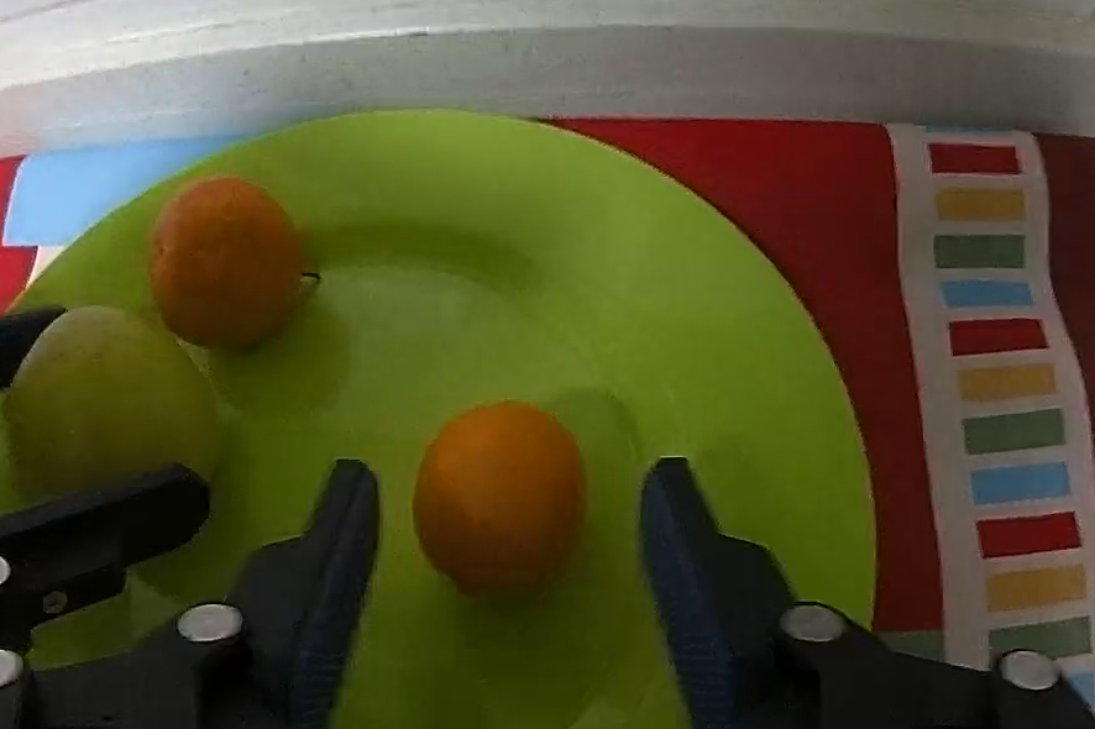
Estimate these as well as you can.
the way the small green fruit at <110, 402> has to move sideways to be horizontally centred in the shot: right.
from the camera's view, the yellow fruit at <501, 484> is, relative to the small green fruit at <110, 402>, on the right.
